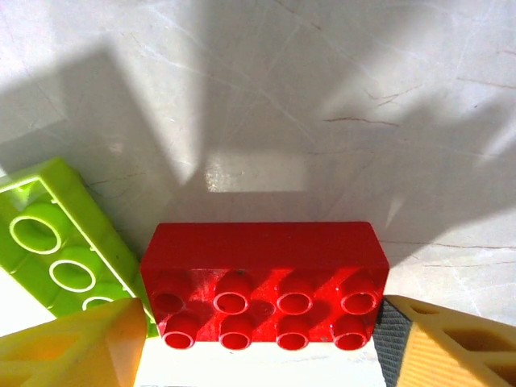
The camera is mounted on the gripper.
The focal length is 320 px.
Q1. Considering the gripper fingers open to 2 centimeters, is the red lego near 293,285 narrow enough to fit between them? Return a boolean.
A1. false

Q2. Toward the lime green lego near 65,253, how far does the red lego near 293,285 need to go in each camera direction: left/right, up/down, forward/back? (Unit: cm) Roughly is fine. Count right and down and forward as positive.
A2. (-6, -1, 1)

